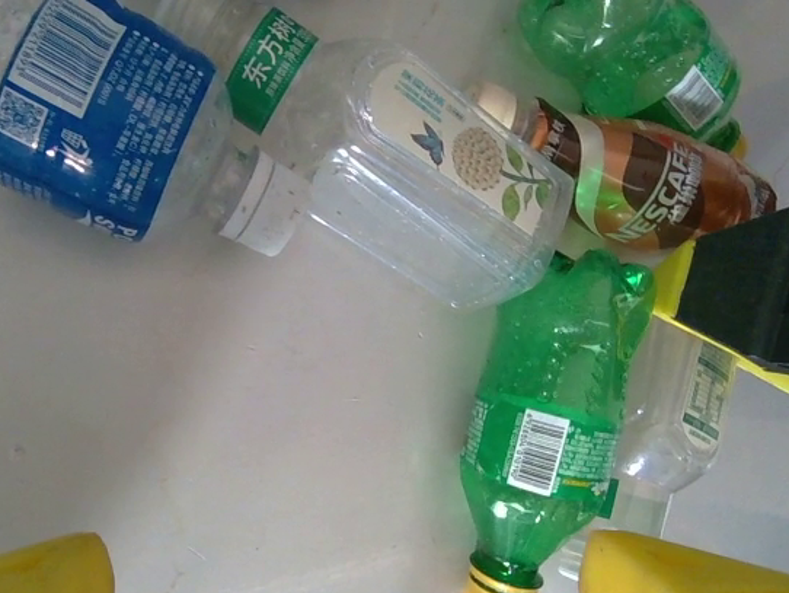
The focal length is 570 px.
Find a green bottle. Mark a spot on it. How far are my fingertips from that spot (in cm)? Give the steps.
Where the fingertips would meet: pixel (345, 562), depth ≈ 9.4 cm
Green bottle: pixel (536, 459), depth ≈ 21.9 cm
Ahead = object depth - fingertip depth = 21.9 - 9.4 = 12.5 cm
Right of the fingertips ≈ 7.5 cm
Down from the fingertips ≈ 0.8 cm
Straight-line distance = √(ahead² + right² + down²) = √(12.5² + 7.5² + 0.8²) = 14.6 cm
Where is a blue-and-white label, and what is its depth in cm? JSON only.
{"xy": [99, 95], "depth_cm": 14.7}
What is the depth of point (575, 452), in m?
0.219
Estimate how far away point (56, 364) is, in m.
0.196
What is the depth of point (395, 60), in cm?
19.6
